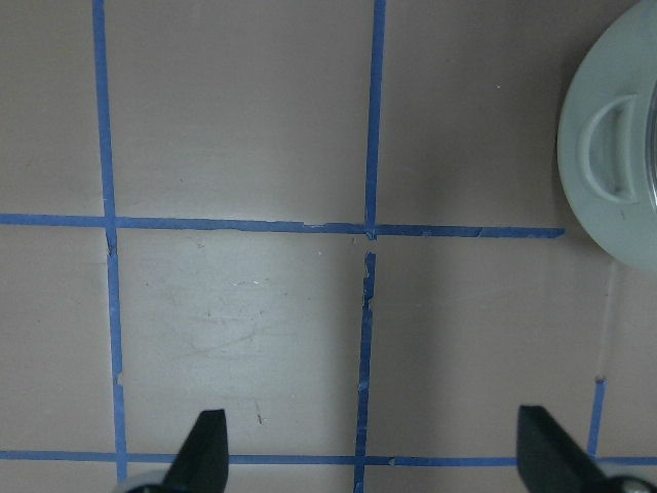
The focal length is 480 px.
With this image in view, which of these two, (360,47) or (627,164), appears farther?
(360,47)

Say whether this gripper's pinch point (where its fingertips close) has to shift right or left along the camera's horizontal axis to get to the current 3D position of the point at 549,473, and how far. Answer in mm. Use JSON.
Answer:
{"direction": "right", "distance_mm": 44}

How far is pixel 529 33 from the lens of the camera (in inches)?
16.31

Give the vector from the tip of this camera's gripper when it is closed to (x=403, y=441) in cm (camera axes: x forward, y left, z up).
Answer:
(32.1, -6.1, -13.7)

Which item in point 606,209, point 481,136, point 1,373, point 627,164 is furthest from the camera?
point 1,373

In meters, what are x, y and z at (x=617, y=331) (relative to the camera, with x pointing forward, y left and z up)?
(0.467, -0.281, -0.081)

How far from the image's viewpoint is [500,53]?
0.42 m

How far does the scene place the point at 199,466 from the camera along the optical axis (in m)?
0.12

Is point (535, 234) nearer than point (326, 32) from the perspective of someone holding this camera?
No

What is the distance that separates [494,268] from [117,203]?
353 millimetres

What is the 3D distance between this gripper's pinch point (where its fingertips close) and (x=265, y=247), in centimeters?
29.5

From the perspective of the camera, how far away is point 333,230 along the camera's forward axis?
0.44 metres

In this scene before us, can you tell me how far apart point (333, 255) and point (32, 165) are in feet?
0.92

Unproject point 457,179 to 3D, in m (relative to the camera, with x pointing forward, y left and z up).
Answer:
(0.435, -0.115, 0.063)

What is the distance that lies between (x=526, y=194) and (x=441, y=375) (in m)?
0.19

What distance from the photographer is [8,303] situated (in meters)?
0.44

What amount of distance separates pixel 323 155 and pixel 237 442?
294 millimetres

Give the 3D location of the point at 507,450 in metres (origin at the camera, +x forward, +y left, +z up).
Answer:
(0.487, -0.181, -0.207)

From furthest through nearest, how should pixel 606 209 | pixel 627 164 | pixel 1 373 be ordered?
pixel 1 373 → pixel 606 209 → pixel 627 164

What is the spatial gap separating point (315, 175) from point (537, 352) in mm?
277

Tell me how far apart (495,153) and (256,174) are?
0.712ft

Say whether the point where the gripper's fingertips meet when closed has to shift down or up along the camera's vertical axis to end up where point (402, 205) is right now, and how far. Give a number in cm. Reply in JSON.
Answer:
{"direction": "up", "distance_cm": 9.7}

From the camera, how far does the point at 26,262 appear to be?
437 millimetres

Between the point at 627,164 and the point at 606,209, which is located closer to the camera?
the point at 627,164

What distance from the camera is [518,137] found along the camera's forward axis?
43.0cm

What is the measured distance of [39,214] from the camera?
0.43 m

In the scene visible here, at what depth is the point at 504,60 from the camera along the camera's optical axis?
41.7 cm
